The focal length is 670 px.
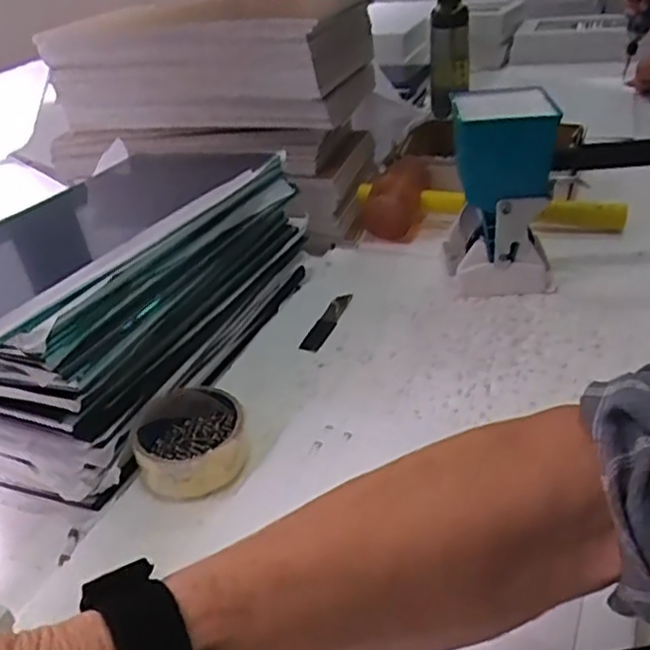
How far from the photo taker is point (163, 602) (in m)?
0.210

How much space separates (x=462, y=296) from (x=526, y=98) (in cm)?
20.4

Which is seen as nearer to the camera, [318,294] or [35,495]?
[35,495]

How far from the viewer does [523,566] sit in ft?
0.865

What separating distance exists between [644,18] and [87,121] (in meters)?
0.945

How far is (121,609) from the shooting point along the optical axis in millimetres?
204

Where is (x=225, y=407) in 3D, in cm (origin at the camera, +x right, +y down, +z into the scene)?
(-8.1, 6.7, 54.5)

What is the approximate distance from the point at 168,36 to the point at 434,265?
1.376ft

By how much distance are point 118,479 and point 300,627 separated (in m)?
0.306

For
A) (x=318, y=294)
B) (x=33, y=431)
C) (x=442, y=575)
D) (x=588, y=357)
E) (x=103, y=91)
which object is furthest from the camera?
(x=103, y=91)

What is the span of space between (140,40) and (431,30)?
810 millimetres

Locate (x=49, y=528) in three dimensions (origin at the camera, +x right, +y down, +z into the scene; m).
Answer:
(-0.209, 0.154, 0.508)

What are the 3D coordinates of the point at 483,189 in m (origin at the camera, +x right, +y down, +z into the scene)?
(0.204, -0.173, 0.860)

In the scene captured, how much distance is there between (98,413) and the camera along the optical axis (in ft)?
1.699

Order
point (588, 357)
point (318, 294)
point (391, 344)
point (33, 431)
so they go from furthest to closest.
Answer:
point (318, 294), point (391, 344), point (588, 357), point (33, 431)

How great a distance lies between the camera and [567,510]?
26.5cm

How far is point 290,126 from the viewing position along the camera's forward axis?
2.712 ft

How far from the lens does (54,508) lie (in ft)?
1.701

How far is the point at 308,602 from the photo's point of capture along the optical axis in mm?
228

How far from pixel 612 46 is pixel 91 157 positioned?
1289 mm

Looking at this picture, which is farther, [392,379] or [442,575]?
[392,379]

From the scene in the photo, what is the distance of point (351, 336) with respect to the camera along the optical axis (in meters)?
0.653

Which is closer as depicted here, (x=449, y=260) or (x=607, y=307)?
(x=607, y=307)
